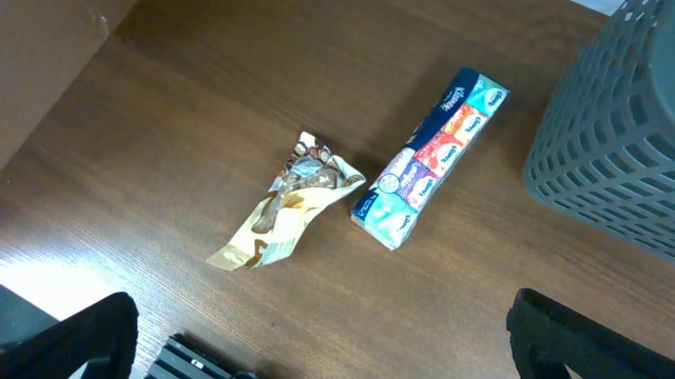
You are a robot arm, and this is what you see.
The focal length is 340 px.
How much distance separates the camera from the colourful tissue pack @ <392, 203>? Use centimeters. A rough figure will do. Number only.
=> 42
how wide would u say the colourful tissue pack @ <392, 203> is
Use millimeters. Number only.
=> 66
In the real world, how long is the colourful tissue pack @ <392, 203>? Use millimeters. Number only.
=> 265
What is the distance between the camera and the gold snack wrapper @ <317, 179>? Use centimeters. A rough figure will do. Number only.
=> 44
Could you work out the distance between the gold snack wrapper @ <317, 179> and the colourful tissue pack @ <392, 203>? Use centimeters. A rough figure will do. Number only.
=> 10
